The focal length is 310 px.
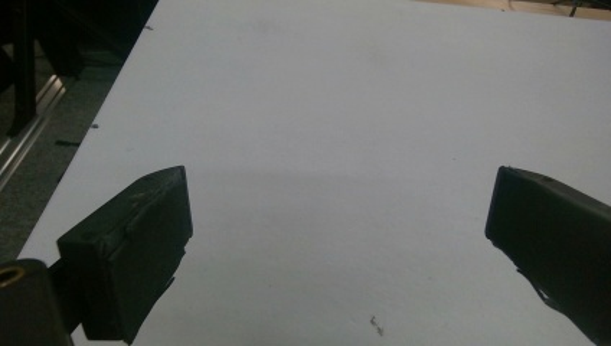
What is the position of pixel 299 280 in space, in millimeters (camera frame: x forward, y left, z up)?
(141, 3, -48)

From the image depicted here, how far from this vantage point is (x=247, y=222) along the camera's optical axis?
0.157 metres

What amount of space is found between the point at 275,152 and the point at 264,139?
0.013m

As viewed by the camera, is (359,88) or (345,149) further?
(359,88)

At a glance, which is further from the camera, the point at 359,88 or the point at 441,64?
the point at 441,64

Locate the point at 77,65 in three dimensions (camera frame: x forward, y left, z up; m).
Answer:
(1.094, 0.807, 0.380)

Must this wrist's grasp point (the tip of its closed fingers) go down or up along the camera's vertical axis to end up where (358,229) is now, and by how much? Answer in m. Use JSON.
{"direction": "down", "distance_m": 0.028}

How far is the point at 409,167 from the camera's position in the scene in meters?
0.198

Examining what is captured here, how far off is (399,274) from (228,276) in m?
0.080

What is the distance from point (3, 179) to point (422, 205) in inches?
45.06

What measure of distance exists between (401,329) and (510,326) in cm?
5.2

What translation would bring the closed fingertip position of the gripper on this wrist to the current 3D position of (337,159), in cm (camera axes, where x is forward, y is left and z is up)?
(8.3, -1.0, 1.1)

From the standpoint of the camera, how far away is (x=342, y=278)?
144mm

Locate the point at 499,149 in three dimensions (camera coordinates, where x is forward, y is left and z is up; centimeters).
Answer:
(22.5, -14.0, 1.7)

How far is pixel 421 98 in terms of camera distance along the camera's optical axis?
0.254m

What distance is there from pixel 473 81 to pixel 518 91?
0.139ft

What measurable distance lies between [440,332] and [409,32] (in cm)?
30.9

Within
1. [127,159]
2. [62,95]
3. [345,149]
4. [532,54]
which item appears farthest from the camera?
[62,95]

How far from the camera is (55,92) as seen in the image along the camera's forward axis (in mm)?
1064

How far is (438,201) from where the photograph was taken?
183mm

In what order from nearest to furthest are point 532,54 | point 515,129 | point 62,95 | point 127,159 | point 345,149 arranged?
point 127,159 → point 345,149 → point 515,129 → point 532,54 → point 62,95

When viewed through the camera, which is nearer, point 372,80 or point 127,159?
point 127,159

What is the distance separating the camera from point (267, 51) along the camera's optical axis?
27.1cm

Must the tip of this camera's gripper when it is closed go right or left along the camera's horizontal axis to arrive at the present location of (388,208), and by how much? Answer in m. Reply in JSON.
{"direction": "right", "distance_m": 0.036}

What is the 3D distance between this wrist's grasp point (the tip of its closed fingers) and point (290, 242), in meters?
0.055

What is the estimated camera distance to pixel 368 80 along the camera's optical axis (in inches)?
10.34

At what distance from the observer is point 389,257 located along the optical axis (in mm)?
155
